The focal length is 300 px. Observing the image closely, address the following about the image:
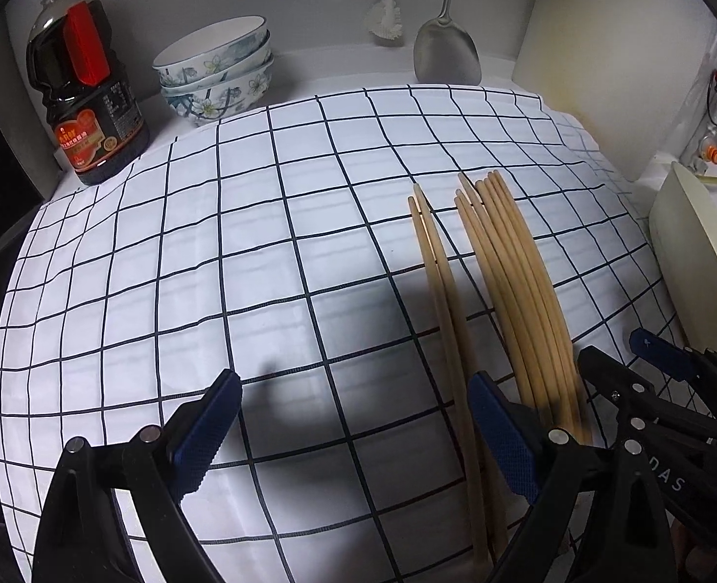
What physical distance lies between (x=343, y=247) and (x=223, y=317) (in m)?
0.081

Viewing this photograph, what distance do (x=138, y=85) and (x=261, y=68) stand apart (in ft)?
0.606

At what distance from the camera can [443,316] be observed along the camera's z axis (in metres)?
0.159

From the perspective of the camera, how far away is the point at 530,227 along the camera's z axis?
19.7 cm

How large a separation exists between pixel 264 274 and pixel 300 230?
1.46 inches

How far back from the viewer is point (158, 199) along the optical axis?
19.2 cm

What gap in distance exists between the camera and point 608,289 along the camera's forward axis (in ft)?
0.572

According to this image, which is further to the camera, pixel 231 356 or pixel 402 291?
pixel 402 291

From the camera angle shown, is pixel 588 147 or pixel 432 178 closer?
pixel 432 178

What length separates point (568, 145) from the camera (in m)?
0.273

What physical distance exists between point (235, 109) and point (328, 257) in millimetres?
187

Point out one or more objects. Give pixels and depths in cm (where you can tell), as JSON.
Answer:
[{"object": "white brush", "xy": [384, 19]}, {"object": "checked cloth", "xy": [208, 237], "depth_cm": 17.8}, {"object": "dark sauce bottle", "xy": [86, 105]}, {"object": "wooden chopsticks", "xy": [512, 296], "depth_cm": 16.4}, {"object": "metal spatula", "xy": [446, 56], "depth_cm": 25.0}]

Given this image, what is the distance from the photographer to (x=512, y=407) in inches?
3.28

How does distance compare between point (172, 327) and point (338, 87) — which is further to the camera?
point (338, 87)

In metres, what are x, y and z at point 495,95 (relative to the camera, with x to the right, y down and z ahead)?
(0.159, -0.226, 0.267)

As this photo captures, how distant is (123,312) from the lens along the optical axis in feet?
0.489

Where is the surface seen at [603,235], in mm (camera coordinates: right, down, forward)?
(220, -49, 200)

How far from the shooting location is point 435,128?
24.6 centimetres
